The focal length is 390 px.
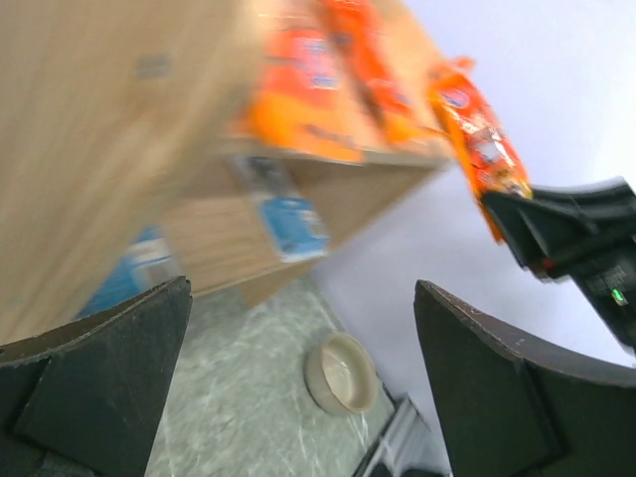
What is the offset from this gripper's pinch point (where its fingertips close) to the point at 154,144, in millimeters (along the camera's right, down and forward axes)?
(-60, -57, 9)

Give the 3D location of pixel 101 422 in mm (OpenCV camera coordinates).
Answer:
(-50, 42, 89)

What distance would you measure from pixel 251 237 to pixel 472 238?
18.07 inches

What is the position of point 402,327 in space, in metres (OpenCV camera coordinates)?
(0.187, 0.188, 0.845)

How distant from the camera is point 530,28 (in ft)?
2.031

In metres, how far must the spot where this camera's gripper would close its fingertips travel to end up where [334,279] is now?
0.756

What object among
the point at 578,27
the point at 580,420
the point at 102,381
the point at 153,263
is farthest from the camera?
the point at 578,27

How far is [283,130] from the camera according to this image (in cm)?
16.5

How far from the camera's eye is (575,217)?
322 mm

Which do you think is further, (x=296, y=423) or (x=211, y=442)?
(x=296, y=423)

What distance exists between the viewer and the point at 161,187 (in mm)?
167

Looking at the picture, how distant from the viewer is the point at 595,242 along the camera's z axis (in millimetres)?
317

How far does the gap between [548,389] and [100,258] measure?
203mm

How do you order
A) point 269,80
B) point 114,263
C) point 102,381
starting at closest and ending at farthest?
point 102,381
point 269,80
point 114,263

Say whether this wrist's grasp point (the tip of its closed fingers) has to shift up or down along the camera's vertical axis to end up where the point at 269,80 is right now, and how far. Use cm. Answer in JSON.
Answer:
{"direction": "up", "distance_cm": 8.4}

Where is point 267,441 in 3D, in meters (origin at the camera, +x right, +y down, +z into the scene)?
(-0.073, 0.301, 0.579)

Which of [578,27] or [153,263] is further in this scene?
[578,27]

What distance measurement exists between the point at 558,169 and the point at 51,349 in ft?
2.430

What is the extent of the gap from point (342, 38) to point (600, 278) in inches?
11.79

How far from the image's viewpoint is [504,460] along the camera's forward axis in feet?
0.257

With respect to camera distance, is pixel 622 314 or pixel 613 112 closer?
pixel 622 314

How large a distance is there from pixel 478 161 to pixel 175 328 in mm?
312

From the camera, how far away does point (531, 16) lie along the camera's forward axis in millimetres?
615

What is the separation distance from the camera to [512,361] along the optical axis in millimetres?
74

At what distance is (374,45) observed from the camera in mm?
290

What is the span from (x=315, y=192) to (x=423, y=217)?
29.2 centimetres

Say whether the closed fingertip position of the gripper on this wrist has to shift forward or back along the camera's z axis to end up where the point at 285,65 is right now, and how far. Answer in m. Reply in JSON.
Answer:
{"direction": "forward", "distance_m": 0.024}
